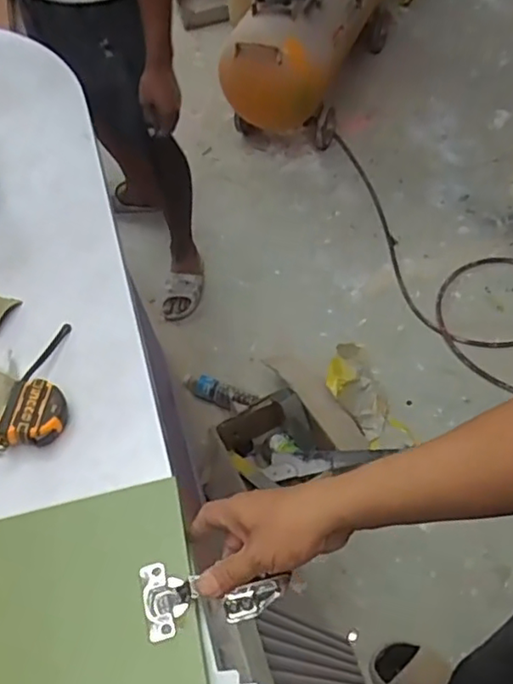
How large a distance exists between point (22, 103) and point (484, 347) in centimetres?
124.9

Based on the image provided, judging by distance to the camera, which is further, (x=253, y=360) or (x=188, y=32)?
(x=188, y=32)

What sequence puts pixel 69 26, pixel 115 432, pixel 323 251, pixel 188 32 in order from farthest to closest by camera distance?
pixel 188 32, pixel 323 251, pixel 69 26, pixel 115 432

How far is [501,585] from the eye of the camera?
1.336m

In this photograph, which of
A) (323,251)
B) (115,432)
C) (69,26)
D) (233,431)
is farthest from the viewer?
(323,251)

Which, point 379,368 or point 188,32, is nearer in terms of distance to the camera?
point 379,368

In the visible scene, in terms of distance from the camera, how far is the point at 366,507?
0.464 meters

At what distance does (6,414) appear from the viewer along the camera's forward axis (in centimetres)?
64.2

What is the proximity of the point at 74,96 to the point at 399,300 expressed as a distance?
3.569 ft

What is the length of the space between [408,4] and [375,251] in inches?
52.94

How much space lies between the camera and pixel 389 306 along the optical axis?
176.4cm

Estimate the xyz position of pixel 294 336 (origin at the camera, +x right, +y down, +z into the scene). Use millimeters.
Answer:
(108, -13, 1759)

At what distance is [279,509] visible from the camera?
0.497 m

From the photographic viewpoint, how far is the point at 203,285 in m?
1.844

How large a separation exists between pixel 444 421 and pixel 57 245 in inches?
43.38

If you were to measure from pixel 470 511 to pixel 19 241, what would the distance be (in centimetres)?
64.0

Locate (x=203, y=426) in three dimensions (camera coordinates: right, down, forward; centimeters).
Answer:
(-13.9, 22.5, 163.9)

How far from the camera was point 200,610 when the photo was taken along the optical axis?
0.517 m

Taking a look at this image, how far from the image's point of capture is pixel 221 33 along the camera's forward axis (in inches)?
101.49

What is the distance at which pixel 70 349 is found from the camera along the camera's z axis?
707mm

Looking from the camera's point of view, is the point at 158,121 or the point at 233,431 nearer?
the point at 158,121

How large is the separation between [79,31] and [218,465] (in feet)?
3.141

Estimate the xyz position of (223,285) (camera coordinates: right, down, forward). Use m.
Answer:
(-0.096, -0.168, 1.860)
